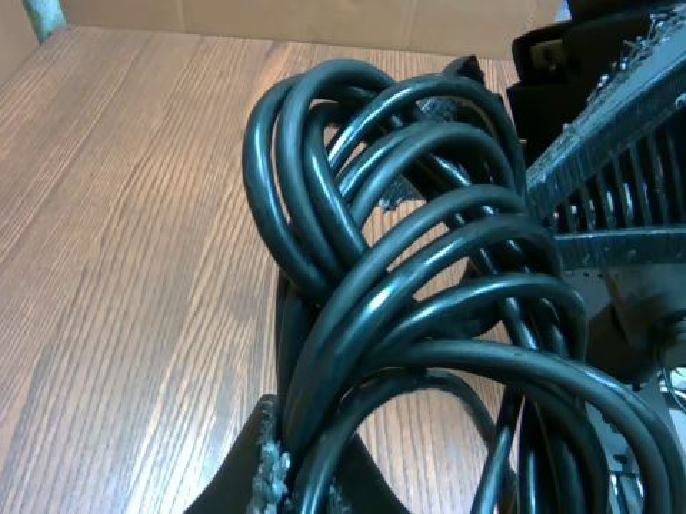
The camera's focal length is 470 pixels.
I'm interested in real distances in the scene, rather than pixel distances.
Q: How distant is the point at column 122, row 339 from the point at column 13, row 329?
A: 107mm
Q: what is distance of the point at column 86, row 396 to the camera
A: 390mm
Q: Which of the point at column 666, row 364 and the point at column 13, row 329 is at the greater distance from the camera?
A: The point at column 13, row 329
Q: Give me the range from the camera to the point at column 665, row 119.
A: 115mm
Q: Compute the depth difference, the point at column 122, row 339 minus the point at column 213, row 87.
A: -258mm
